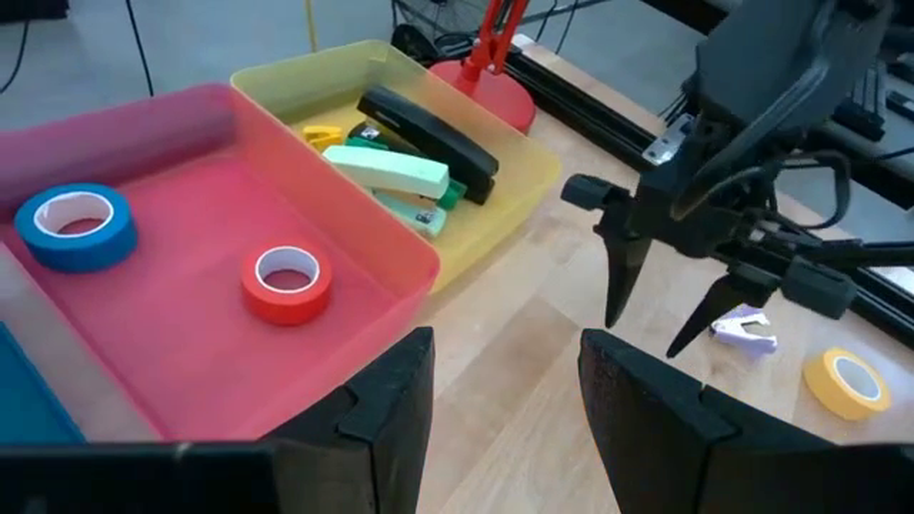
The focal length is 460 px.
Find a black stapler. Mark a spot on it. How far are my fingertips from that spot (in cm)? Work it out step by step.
Where the fingertips would meet: at (503, 343), depth ≈ 11.0 cm
Black stapler: at (429, 127), depth ≈ 43.8 cm
Ahead = object depth − fingertip depth = 43.8 − 11.0 = 32.8 cm
Right of the fingertips ≈ -4.0 cm
Down from the fingertips ≈ -14.7 cm
Total distance = √(ahead² + right² + down²) = √(32.8² + (-4.0)² + (-14.7)²) = 36.2 cm
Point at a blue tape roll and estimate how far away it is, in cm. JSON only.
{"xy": [77, 226], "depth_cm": 32.2}
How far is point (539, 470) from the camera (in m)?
0.307
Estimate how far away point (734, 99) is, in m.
0.214
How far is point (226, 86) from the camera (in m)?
0.379
